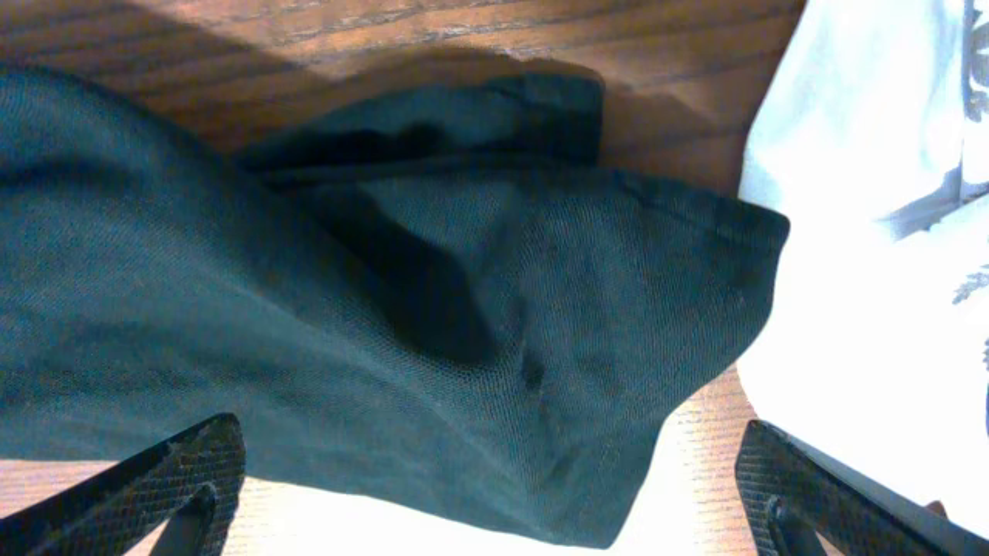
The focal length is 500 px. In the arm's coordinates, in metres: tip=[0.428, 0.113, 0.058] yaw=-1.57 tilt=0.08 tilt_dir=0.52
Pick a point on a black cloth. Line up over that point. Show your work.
Black cloth: pixel (452, 301)
Where the gripper would land: (494, 382)
Offset right in the image ~ -0.011 m
Offset up in the image ~ 0.017 m
Image right, in the arm's axes = (cos(yaw), sin(yaw)) = (cos(-1.57), sin(-1.57)) = (0.001, -1.000)
Image up, in the arm's axes = (-sin(yaw), cos(yaw)) = (1.000, 0.001)
Move = offset right * image right + offset up * image up = -0.011 * (0.001, -1.000) + 0.017 * (1.000, 0.001) = (0.017, 0.011) m
Target = tip + move = (0.428, 0.113) + (0.017, 0.011) = (0.445, 0.124) m
Distance to move = sqrt(0.017**2 + 0.011**2) = 0.02025 m
Lined up already (within 0.02 m)? 0.02025 >= 0.02, so no
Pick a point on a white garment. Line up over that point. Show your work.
White garment: pixel (863, 372)
Where the gripper would land: (494, 382)
Offset right in the image ~ 0.105 m
Offset up in the image ~ -0.010 m
Image right, in the arm's axes = (cos(yaw), sin(yaw)) = (cos(-1.57), sin(-1.57)) = (0.001, -1.000)
Image up, in the arm's axes = (-sin(yaw), cos(yaw)) = (1.000, 0.001)
Move = offset right * image right + offset up * image up = 0.105 * (0.001, -1.000) + (-0.010) * (1.000, 0.001) = (-0.010, -0.105) m
Target = tip + move = (0.428, 0.113) + (-0.010, -0.105) = (0.418, 0.008) m
Distance to move = sqrt((-0.010)**2 + (-0.105)**2) = 0.105 m
Lined up already (within 0.02 m)? 0.105 >= 0.02, so no
